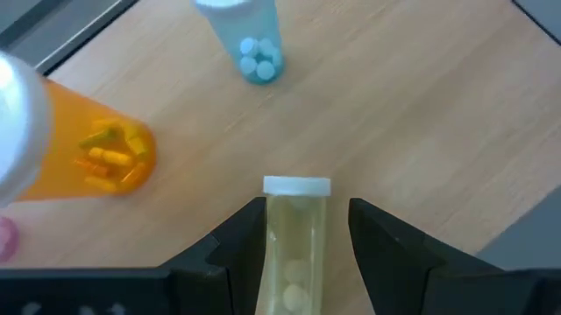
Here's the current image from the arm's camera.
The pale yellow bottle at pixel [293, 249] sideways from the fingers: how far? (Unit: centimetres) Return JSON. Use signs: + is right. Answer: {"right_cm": -0.6}
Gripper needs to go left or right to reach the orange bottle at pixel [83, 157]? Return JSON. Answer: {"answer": "left"}
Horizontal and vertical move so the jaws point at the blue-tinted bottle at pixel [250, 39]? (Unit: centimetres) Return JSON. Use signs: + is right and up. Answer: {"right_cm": -2.2, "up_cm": 6.1}
